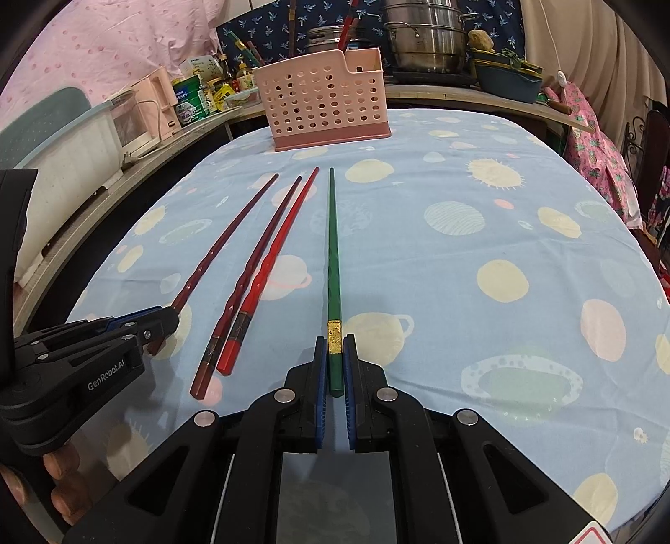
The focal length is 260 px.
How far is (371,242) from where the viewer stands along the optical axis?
0.18m

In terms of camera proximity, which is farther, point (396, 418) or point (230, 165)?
point (230, 165)

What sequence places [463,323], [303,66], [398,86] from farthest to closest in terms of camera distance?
[398,86]
[303,66]
[463,323]

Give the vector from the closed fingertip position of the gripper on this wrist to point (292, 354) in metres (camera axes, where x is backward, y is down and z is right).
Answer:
(-0.005, 0.003, -0.025)

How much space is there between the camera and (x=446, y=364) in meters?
0.11

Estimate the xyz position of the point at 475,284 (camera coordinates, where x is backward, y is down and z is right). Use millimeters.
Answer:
(-141, 2, 84)

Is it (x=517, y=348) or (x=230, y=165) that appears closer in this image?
(x=517, y=348)

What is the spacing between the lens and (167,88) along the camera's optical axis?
48.3 centimetres

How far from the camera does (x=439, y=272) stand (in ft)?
0.50

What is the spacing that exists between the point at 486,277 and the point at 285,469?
0.15 meters

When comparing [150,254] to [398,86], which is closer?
[150,254]

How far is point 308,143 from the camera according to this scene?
1.175ft

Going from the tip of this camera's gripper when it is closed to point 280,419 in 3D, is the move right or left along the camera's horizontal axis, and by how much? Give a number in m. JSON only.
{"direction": "left", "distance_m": 0.017}

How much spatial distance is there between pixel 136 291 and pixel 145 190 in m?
0.45

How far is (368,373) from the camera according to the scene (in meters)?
0.09

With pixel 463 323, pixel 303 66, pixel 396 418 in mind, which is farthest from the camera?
pixel 303 66

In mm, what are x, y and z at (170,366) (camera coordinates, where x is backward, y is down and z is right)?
(-139, 56, -109)

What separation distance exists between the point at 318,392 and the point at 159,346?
0.14 m

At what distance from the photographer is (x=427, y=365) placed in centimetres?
11.6

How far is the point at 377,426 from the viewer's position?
65 mm

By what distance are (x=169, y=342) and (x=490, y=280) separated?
21.8 centimetres

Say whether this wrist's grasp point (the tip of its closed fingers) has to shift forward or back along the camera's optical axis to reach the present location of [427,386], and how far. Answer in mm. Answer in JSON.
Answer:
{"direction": "back", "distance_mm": 20}

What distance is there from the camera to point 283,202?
9.43 inches

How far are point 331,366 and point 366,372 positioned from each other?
0.093ft

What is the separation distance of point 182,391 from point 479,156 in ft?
1.21

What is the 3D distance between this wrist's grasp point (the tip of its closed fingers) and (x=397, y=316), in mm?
37

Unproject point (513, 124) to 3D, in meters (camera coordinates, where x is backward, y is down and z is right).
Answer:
(-0.370, -0.324, 0.365)
